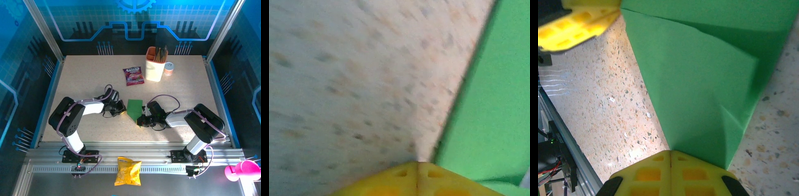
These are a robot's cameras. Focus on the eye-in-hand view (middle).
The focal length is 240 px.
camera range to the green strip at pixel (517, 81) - 11 centimetres.
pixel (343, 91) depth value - 6 centimetres.
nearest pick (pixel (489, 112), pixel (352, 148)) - Pixel (352, 148).
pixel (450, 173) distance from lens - 8 centimetres.
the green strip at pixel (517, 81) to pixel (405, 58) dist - 7 centimetres.
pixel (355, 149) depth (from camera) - 7 centimetres.
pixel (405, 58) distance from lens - 7 centimetres.
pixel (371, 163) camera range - 8 centimetres.
